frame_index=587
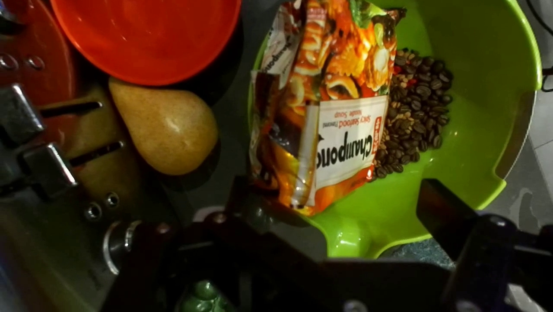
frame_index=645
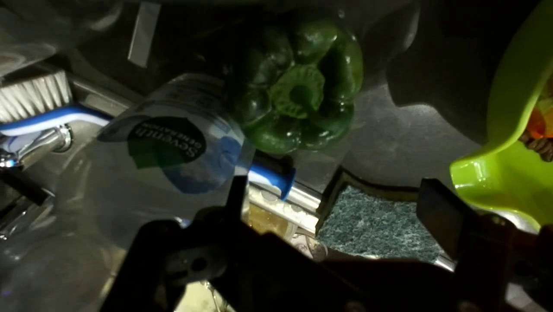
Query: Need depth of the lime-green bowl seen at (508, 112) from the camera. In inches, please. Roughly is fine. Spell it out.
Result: six inches
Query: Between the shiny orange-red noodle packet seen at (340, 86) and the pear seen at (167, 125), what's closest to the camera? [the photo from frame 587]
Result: the shiny orange-red noodle packet
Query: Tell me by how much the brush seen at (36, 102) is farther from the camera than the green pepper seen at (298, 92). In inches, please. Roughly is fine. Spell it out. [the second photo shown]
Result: three inches
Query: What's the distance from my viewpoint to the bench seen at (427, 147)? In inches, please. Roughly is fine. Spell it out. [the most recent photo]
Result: ten inches
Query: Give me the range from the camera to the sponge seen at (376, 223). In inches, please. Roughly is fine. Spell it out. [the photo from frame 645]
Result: eleven inches
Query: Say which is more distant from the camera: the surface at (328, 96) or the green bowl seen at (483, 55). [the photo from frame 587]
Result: the green bowl seen at (483, 55)
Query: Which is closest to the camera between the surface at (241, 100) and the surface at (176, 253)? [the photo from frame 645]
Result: the surface at (176, 253)
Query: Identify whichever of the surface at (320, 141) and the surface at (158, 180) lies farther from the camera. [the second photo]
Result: the surface at (320, 141)
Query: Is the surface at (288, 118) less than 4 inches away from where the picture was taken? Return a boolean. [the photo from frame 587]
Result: false
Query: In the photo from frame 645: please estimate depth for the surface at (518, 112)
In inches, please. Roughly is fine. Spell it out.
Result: six inches
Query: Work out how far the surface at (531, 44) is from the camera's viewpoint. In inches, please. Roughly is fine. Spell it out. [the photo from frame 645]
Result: six inches
